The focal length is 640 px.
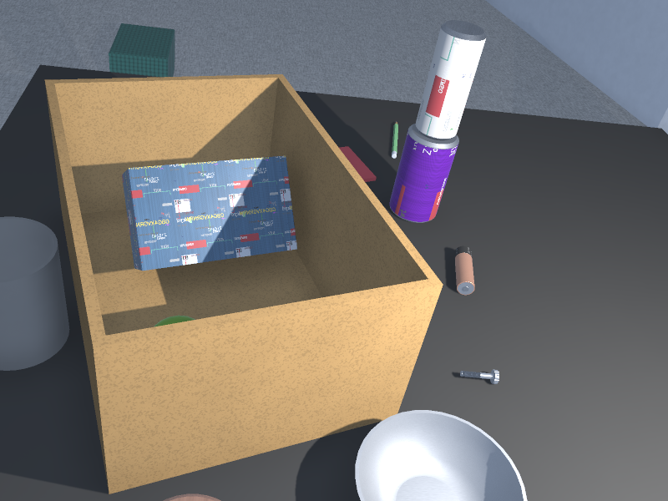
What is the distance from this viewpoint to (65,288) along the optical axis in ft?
2.20

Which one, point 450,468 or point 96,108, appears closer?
point 450,468

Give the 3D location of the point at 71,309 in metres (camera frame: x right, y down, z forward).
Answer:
(-0.266, 0.060, 0.651)

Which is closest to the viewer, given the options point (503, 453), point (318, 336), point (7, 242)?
point (318, 336)

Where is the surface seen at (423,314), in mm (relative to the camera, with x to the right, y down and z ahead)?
(73, 52, 520)

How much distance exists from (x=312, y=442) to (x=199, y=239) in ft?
0.79

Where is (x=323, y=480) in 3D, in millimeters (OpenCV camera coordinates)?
(-9, 195, 546)

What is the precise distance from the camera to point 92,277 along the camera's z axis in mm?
450

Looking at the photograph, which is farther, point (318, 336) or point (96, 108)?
point (96, 108)

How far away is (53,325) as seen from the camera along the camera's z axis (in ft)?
1.92

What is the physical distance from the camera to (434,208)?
85.8 centimetres

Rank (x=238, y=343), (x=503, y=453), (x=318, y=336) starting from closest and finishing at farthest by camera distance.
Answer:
(x=238, y=343) → (x=318, y=336) → (x=503, y=453)

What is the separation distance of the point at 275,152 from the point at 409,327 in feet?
1.16

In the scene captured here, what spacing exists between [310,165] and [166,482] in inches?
13.78

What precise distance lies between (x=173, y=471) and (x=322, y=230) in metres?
0.29

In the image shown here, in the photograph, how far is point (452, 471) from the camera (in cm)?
56.4

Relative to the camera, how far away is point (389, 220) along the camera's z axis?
1.842 ft

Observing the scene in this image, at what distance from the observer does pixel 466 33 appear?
718 mm

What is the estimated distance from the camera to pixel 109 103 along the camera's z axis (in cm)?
69.4

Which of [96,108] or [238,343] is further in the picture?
[96,108]

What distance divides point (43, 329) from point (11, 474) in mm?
126

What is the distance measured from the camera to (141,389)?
44.4 centimetres

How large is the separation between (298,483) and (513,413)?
0.23m
